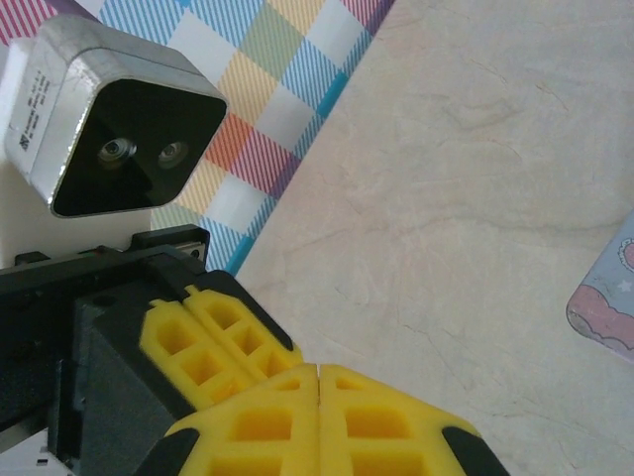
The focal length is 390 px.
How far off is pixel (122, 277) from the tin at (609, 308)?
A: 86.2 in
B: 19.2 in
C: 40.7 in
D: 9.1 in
D: 9.1 in

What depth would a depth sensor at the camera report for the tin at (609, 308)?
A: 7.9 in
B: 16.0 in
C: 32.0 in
A: 7.9 in

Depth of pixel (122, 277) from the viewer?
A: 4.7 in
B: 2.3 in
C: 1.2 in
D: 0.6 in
A: 4.7 in

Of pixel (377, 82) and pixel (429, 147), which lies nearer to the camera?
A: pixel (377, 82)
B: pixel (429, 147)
B: pixel (429, 147)

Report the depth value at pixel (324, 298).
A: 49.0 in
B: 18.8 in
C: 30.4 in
B: 18.8 in

